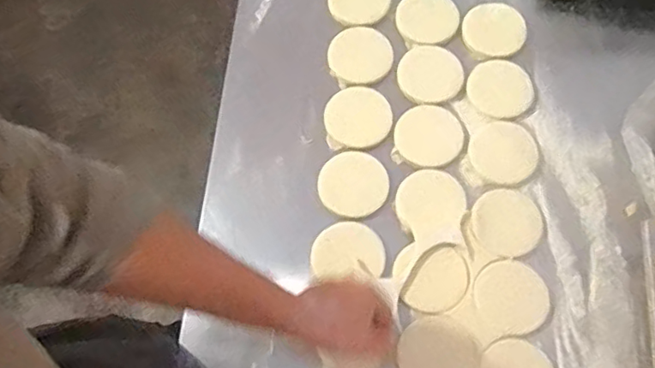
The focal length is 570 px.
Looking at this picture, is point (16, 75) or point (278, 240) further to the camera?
point (16, 75)

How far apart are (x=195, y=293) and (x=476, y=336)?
403 mm

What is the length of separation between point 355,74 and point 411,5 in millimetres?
154

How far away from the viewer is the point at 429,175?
811mm

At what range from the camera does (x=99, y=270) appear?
0.421m

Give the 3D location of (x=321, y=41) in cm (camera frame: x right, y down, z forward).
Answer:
(-1.0, -22.0, 88.1)

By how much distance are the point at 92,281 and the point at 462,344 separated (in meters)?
0.480

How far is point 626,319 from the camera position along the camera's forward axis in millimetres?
741

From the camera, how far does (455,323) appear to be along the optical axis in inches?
29.00

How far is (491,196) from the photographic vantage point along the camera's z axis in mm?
793

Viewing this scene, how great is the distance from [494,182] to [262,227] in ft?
1.089

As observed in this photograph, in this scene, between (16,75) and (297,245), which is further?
(16,75)

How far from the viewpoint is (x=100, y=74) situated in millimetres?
1760

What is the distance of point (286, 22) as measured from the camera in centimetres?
89.1

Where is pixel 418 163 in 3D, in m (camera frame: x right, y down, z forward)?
(0.131, -0.030, 0.820)

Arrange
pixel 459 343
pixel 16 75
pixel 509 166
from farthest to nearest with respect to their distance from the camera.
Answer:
pixel 16 75 > pixel 509 166 > pixel 459 343

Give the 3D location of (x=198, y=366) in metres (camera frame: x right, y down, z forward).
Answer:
(-0.165, 0.235, 0.733)

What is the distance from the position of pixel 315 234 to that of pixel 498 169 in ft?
0.915

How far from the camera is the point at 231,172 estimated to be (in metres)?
0.808

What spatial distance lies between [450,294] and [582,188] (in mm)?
251

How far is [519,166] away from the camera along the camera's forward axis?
0.817 m

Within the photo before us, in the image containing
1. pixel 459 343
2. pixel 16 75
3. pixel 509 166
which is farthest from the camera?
pixel 16 75

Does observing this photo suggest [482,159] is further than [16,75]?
No
